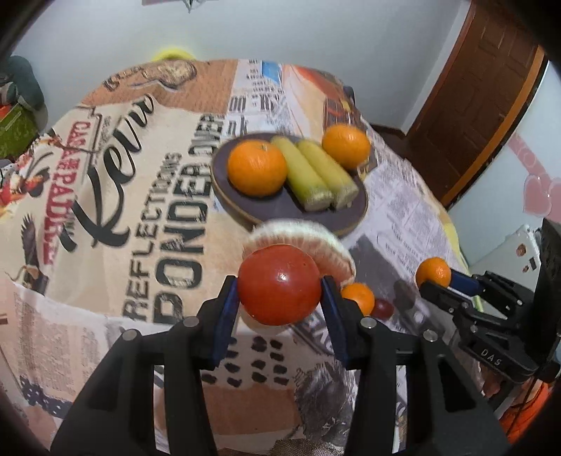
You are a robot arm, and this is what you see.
toward the red tomato at (279, 287), the camera-relative depth direction for the dark round plate at (281, 205): closer
the depth move for the pomelo segment at (312, 238) to reach the red tomato at (279, 287), relative to the camera, is closer
In image terms, the vertical direction the red tomato at (279, 287) must move to reach the dark round plate at (281, 205) is up.
